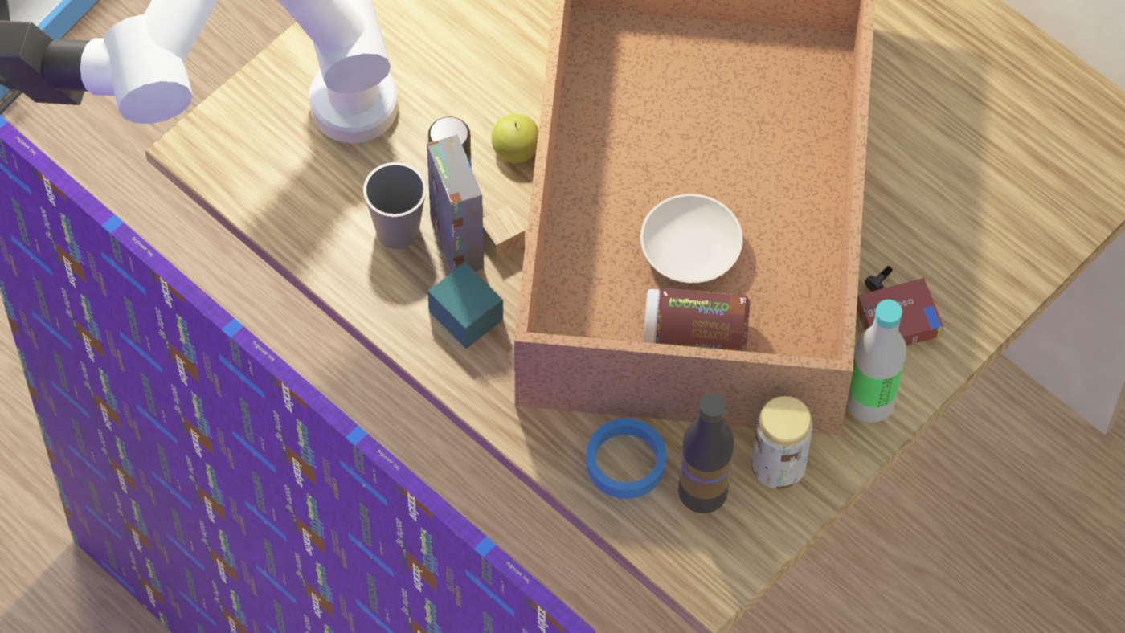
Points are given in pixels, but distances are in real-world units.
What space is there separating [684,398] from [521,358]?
209mm

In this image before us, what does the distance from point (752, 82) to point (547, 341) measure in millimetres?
564

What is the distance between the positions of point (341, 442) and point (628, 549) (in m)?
0.522

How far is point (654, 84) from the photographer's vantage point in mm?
4221

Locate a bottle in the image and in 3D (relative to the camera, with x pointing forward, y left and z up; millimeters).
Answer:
[877, 365], at (3870, -374, -59)

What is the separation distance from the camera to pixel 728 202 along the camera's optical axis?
4.138 metres

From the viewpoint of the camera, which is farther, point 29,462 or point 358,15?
point 29,462

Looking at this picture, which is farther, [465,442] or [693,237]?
[465,442]

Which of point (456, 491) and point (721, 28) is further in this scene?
point (456, 491)

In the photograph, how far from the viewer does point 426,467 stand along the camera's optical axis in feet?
15.980

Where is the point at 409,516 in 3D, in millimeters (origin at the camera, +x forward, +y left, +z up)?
(3527, 165, -217)

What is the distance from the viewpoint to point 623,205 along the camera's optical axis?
13.566 ft

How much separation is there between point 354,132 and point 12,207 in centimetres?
50.7

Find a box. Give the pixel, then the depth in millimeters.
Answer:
[465, 305], 4005 millimeters

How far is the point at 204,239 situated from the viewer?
505.2 cm

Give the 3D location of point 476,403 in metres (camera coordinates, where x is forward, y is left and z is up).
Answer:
(4.002, 0.106, -0.107)

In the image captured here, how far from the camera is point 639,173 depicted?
4158 mm

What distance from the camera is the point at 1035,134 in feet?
13.763

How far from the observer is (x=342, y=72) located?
4.039 metres
